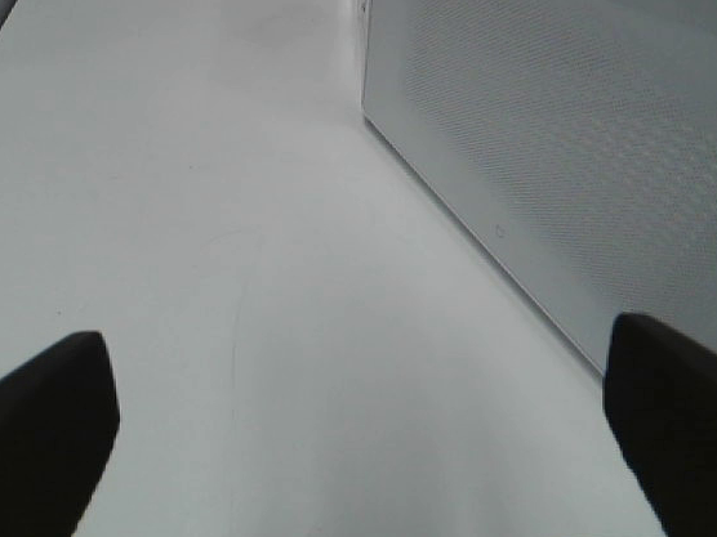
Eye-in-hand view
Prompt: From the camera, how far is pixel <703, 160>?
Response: ~10.9 in

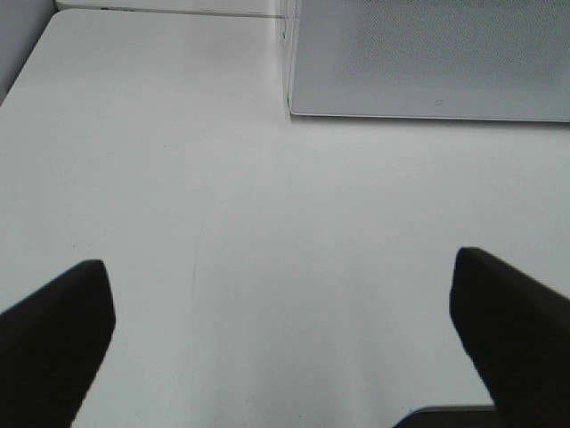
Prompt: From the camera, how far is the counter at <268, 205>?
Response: ~17.8 in

